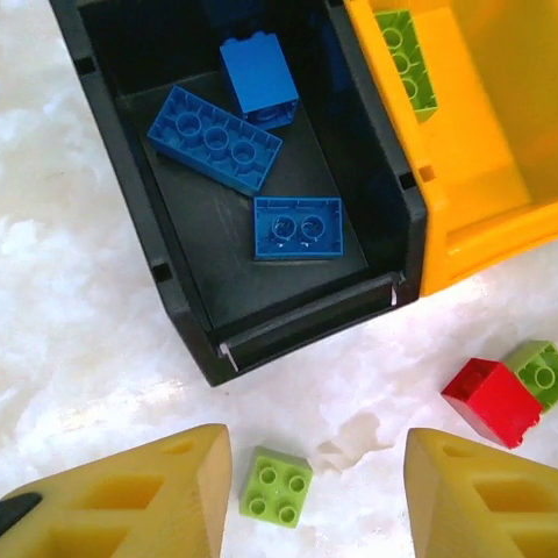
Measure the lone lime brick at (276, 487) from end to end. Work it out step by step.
Real size ≈ 3.3 cm
Opposite edges: (246, 479), (306, 496)
Size in the image = sqrt((306 - 246)^2 + (496 - 479)^2) = 62 px
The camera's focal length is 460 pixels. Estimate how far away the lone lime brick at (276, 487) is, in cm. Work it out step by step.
Distance from the camera = focal length * real size / size in the image = 460 * 3.3 / 62 = 24.5 cm
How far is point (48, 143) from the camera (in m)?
0.252
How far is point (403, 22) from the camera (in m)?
0.270
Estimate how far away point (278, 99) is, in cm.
24.1
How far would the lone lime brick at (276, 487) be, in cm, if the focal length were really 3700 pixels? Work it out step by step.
Distance from the camera = focal length * real size / size in the image = 3700 * 3.3 / 62 = 196.9 cm
